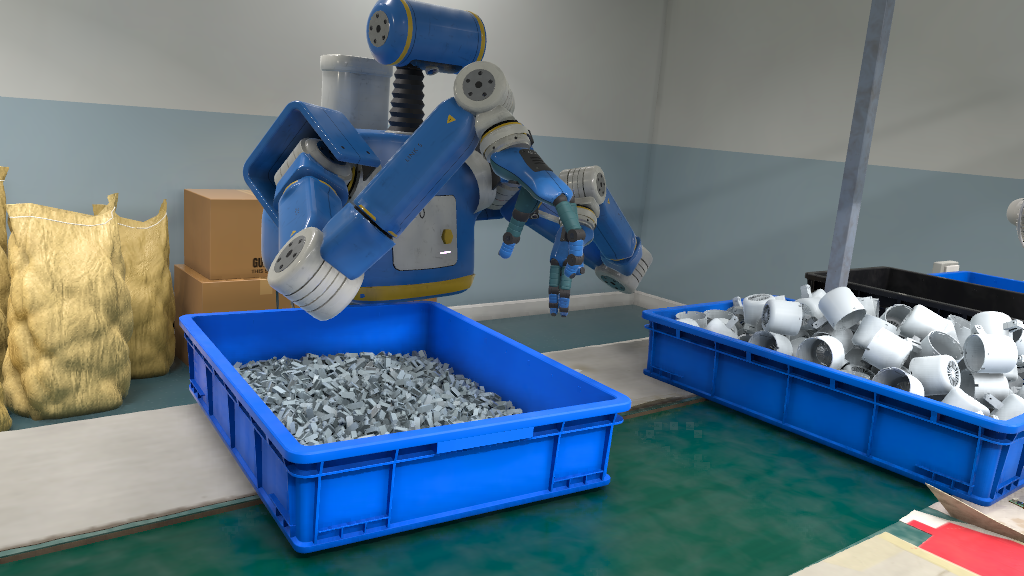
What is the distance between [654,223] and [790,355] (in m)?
4.26

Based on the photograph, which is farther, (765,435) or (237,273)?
(237,273)

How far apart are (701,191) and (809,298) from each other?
382.7 cm

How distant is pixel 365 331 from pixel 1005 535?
0.90 m

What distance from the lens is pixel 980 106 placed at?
3741mm

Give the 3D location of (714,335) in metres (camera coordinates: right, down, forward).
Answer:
(0.320, 0.075, 1.264)

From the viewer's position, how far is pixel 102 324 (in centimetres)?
288.0

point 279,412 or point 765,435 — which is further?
point 765,435

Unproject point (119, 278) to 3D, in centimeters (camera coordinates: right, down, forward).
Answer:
(-144.8, -3.5, 295.1)

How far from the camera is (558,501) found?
91.8cm

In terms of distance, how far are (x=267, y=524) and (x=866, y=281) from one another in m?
1.45

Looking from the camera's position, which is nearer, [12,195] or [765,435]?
[765,435]

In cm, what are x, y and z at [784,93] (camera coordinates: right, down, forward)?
(154.7, -110.4, 454.1)

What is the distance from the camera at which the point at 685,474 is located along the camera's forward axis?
1020 millimetres

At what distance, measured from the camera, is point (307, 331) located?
122.9 centimetres

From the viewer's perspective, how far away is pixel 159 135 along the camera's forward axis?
3458mm

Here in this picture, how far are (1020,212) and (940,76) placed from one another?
5.759 feet

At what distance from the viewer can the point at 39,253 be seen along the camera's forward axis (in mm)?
2753

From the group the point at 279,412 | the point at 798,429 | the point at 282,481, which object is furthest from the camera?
the point at 798,429

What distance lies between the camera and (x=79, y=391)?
2.86 metres

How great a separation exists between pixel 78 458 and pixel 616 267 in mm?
1026

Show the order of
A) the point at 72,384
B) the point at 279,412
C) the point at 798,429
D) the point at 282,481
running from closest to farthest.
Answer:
the point at 282,481 → the point at 279,412 → the point at 798,429 → the point at 72,384

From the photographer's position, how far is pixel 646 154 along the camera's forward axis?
17.503 ft
